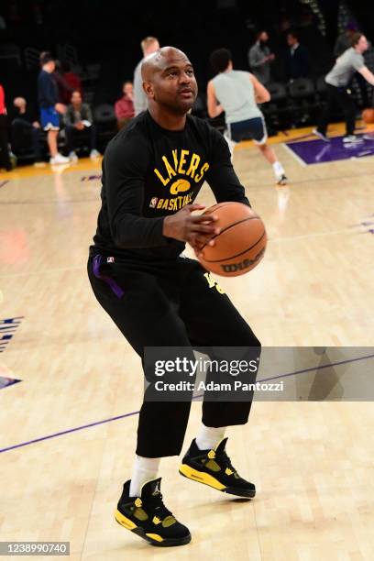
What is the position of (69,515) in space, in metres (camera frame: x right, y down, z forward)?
(-0.49, 0.98, 3.67)

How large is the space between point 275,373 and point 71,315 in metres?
2.19

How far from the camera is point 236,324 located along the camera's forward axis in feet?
11.7

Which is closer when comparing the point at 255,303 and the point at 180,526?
the point at 180,526

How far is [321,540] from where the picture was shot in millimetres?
3275

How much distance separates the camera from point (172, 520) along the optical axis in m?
3.43

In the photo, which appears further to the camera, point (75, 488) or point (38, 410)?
point (38, 410)

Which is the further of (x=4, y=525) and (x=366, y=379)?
(x=366, y=379)

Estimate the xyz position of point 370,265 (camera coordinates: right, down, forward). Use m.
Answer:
(1.53, -0.13, 7.32)

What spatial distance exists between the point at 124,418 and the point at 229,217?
68.0 inches

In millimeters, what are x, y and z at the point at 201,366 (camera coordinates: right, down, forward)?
(77, 463, 4734)

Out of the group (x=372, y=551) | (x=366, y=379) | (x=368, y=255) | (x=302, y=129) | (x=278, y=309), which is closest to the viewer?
(x=372, y=551)

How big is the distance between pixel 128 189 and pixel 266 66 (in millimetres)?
15361

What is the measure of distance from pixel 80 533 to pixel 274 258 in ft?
15.5

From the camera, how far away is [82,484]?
395 cm

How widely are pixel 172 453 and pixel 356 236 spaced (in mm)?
5411

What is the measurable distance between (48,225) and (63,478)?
6.85m

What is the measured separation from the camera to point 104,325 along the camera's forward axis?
21.2 ft

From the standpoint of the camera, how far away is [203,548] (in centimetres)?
333

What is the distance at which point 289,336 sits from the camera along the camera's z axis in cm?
579

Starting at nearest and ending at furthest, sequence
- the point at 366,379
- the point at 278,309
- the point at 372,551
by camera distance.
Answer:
1. the point at 372,551
2. the point at 366,379
3. the point at 278,309

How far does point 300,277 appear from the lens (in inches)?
285

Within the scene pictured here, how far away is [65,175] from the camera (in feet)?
49.0
